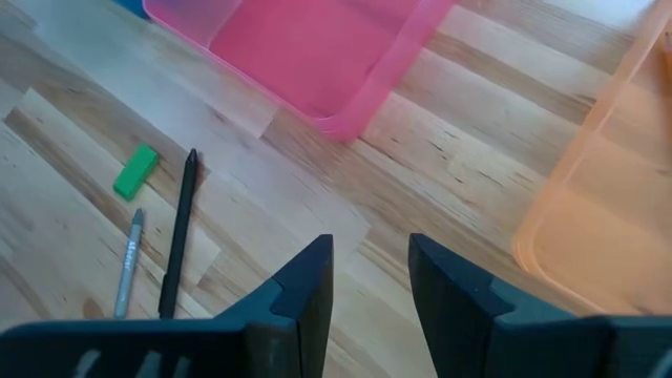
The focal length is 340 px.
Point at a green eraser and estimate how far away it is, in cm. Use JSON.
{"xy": [143, 161], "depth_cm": 29.4}
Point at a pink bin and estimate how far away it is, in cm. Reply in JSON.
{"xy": [326, 51], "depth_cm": 28.7}
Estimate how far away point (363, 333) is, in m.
0.238
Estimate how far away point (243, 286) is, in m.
0.260
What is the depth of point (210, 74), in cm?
30.6
